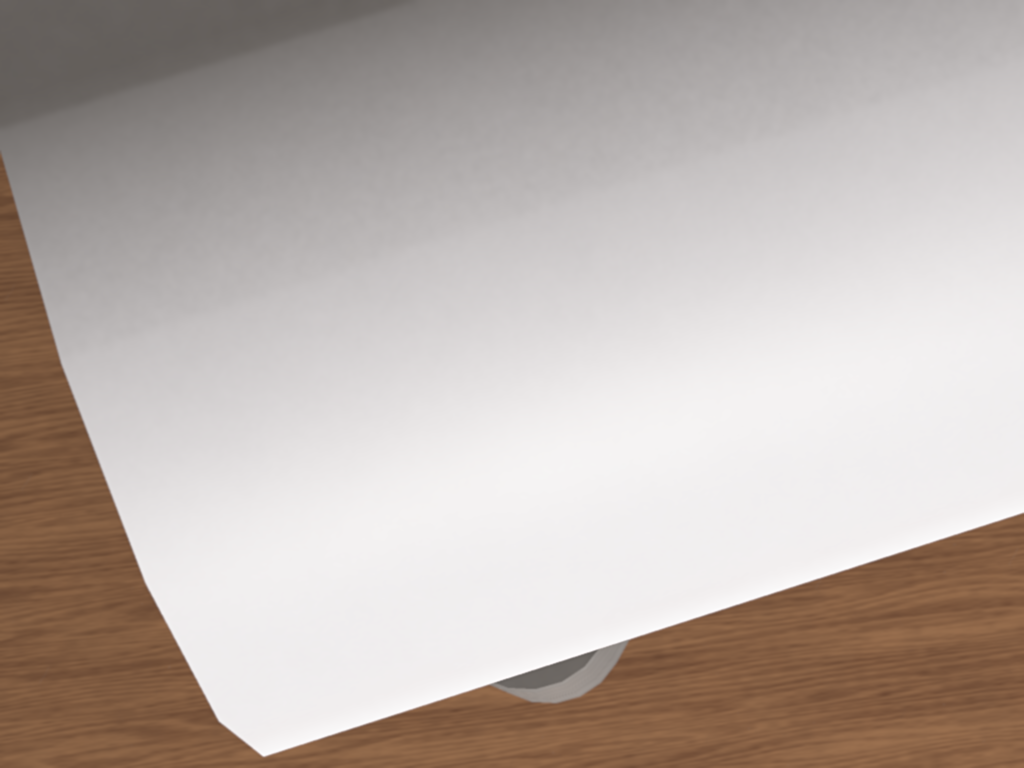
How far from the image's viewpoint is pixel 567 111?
17.9cm

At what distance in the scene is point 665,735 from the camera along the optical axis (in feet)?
5.249

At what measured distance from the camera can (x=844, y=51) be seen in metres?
0.179

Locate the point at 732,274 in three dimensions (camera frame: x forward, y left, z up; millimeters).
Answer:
(182, -21, 11)

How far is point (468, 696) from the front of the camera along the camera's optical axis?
5.267 ft

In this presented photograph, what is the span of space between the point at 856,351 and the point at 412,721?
1.452m

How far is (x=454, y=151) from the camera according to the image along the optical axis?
178 millimetres

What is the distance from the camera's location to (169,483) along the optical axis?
0.181m

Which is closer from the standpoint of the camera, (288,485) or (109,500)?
(288,485)

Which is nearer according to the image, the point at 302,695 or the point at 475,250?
the point at 475,250

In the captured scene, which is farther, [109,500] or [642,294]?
[109,500]

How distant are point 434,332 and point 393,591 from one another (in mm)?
29

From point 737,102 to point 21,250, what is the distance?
1.550 meters

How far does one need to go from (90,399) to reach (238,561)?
2.2cm

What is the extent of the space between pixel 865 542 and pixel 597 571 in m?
0.035

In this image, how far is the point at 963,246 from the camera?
0.603ft

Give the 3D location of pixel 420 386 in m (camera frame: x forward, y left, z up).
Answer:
(0.181, 0.009, 0.000)

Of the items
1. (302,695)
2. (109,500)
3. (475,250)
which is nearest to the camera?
(475,250)

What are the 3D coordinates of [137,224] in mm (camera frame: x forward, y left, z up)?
(178, 35, 15)

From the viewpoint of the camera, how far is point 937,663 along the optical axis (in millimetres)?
1606

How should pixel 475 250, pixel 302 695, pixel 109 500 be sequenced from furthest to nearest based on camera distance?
pixel 109 500
pixel 302 695
pixel 475 250

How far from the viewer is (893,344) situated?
0.186m

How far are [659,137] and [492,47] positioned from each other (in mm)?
18
